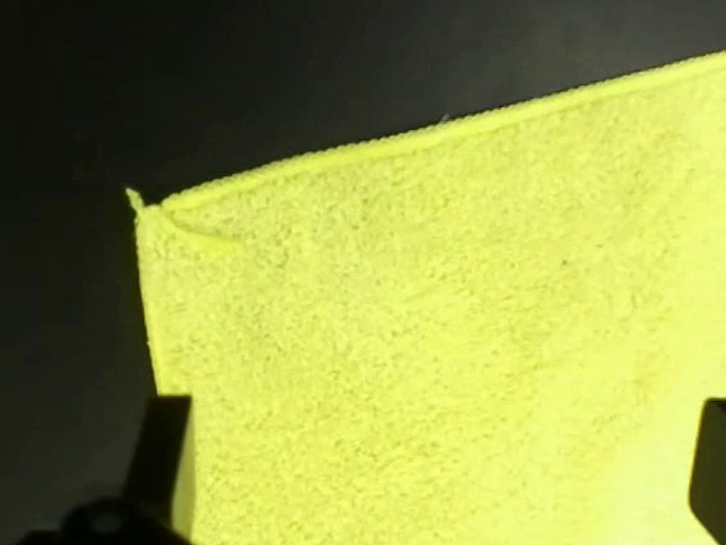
which one is more distant the spot at <301, 54> or the spot at <499, 494>
[A] the spot at <301, 54>
[B] the spot at <499, 494>
Answer: [B] the spot at <499, 494>
which one is more distant the spot at <198, 257> or the spot at <488, 421>
[A] the spot at <198, 257>
[B] the spot at <488, 421>
Answer: [B] the spot at <488, 421>
Is the cloth at <471, 283> less than 50 centimeters away from where the picture was taken?
[A] No
[B] Yes
Answer: [B] Yes
the depth at the spot at <433, 54>?
[A] 11.6 centimeters
[B] 7.5 centimeters
[C] 27.7 centimeters
[D] 18.0 centimeters
Answer: [C] 27.7 centimeters
Distance of the spot at <223, 253> from the lens?
[A] 44.0 centimeters
[B] 26.5 centimeters
Answer: [B] 26.5 centimeters
Estimate the camera's range to the spot at <156, 234>.
[A] 25.9 centimeters
[B] 117.3 centimeters
[C] 55.1 centimeters
Answer: [A] 25.9 centimeters
